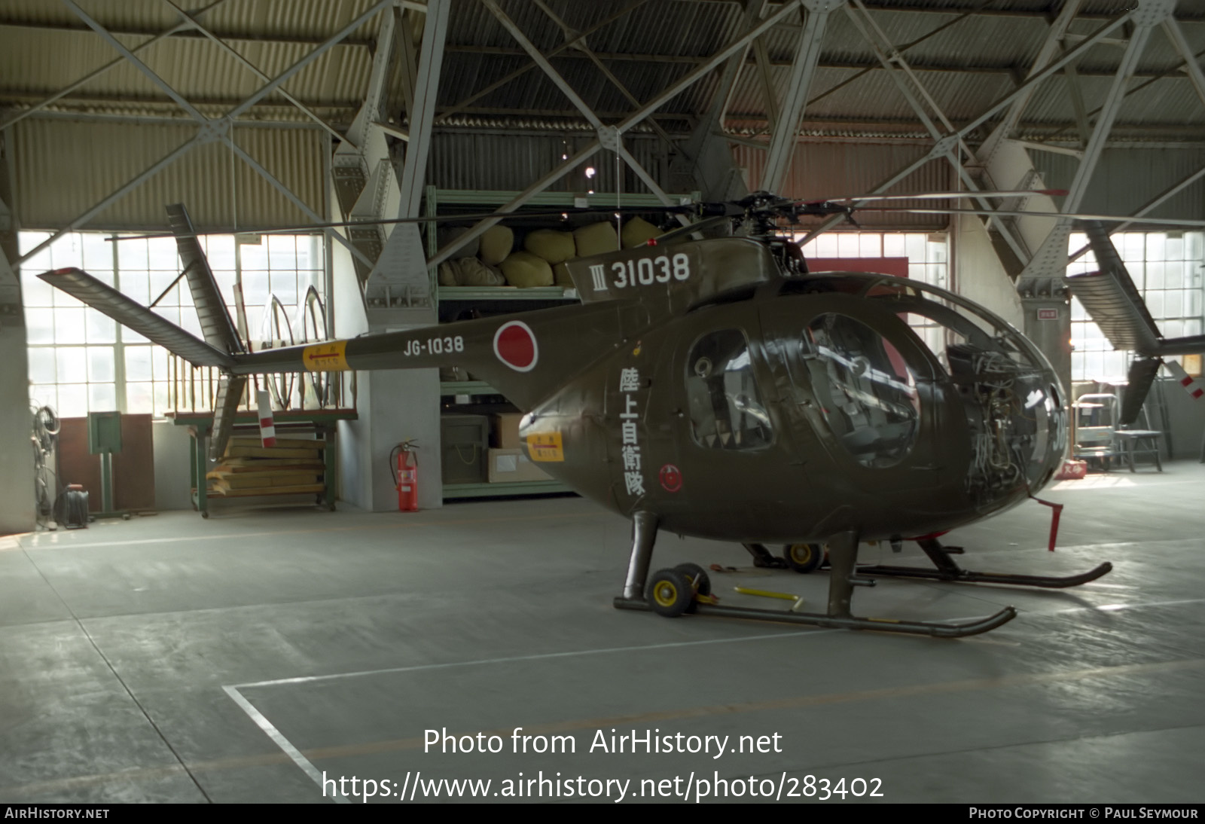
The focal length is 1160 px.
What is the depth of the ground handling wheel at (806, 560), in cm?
974.2
